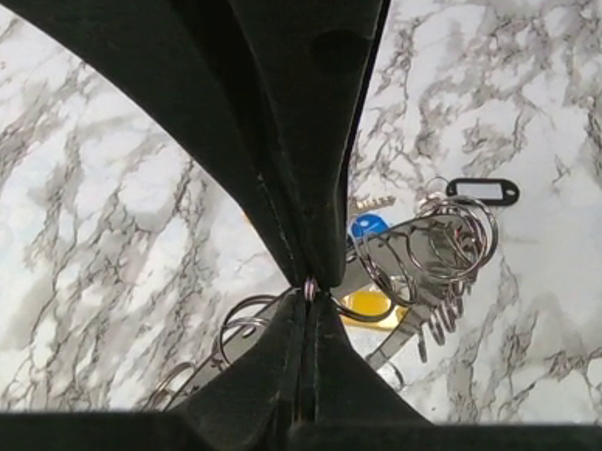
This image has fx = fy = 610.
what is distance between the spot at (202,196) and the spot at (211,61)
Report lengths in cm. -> 35.9 cm.
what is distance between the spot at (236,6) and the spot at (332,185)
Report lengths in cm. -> 4.7 cm.
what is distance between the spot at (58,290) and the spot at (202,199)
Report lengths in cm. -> 11.2 cm.
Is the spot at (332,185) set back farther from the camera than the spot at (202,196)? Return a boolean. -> False
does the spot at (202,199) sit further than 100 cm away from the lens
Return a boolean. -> False
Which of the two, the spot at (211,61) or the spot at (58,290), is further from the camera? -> The spot at (58,290).
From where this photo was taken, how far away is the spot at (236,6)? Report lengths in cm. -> 6.9 cm.
